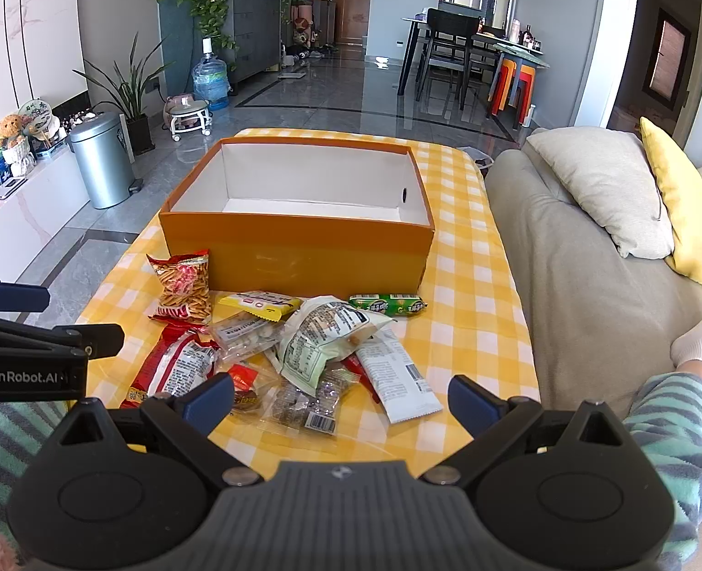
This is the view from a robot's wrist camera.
Pick the farther one: the green sausage at (386, 304) or the pale green bag at (324, 342).

the green sausage

Pick the farther one: the long red packet at (178, 366) or the empty orange box at (297, 257).

the empty orange box

Pick the farther one: the white packet at (400, 376) or the beige sofa at (577, 280).

the beige sofa

Pick the farther one: the red stick-snack bag at (183, 284) or pixel (465, 198).

pixel (465, 198)

